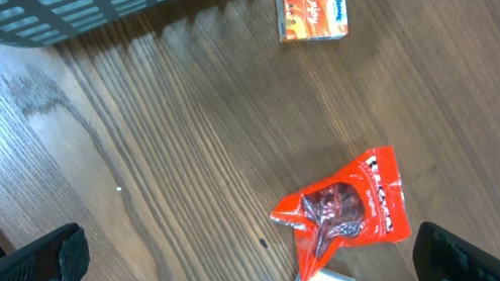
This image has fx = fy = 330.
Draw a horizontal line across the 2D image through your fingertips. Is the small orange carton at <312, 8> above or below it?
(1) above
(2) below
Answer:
(1) above
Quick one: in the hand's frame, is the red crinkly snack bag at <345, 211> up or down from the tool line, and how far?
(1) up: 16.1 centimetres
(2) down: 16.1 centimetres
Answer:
(2) down: 16.1 centimetres
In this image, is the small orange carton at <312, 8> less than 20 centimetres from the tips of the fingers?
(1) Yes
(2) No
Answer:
(2) No
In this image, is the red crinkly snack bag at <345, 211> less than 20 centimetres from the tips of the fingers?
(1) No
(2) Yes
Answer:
(1) No
